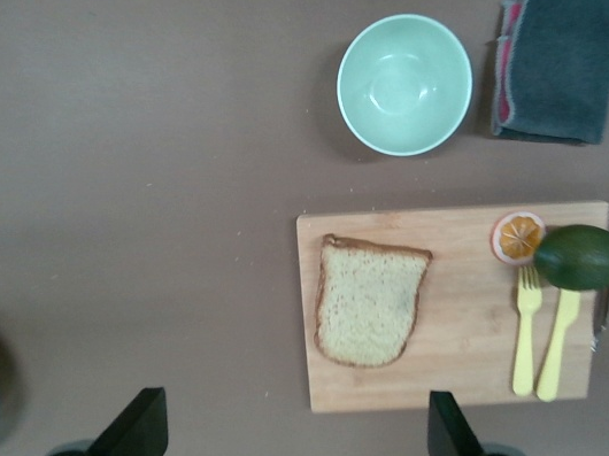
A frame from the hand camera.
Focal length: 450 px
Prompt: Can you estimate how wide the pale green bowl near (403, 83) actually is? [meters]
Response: The real-world width of the pale green bowl near (403, 83) is close to 0.117 meters.

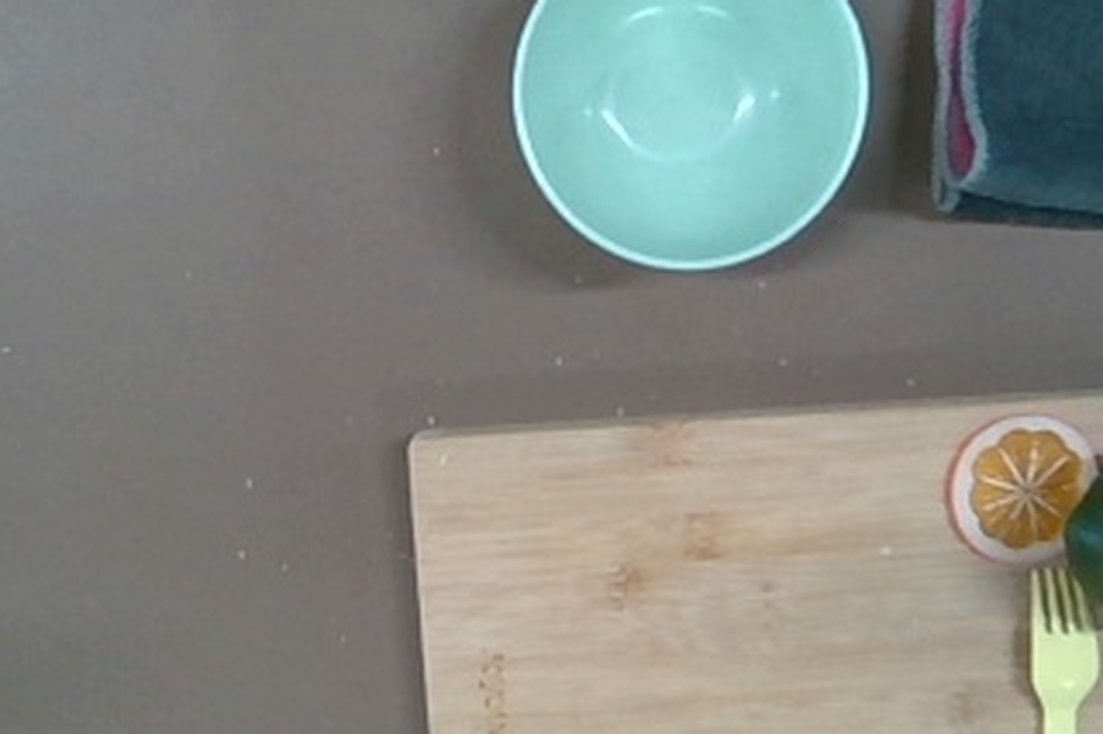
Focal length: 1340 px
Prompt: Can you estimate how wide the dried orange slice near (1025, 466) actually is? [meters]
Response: The real-world width of the dried orange slice near (1025, 466) is close to 0.047 meters.

